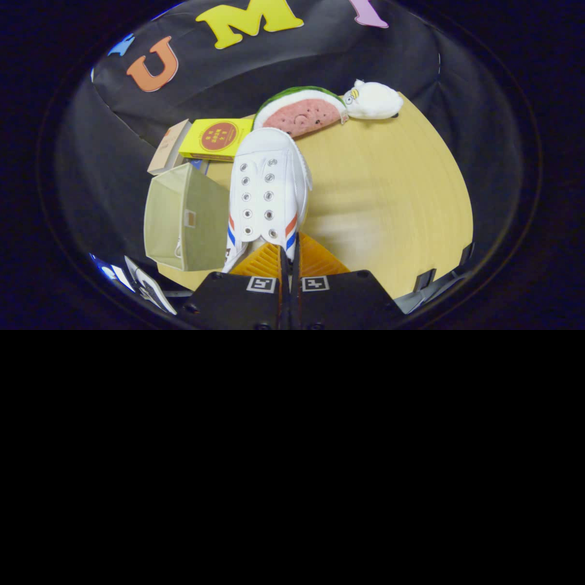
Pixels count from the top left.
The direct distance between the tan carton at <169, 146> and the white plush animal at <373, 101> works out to twenty-nine inches.
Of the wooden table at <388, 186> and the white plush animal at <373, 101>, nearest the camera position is the wooden table.
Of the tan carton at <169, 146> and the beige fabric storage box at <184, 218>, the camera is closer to the beige fabric storage box.
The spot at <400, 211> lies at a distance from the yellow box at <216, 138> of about twenty-two inches.
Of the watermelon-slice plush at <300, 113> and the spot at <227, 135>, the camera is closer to the watermelon-slice plush at <300, 113>.
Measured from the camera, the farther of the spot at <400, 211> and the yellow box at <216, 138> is the yellow box at <216, 138>.
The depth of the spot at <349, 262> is nine inches.
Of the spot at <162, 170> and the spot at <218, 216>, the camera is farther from the spot at <162, 170>.
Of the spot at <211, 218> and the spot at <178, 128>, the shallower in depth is the spot at <211, 218>.
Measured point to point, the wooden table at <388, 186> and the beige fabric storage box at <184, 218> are eighteen inches apart.
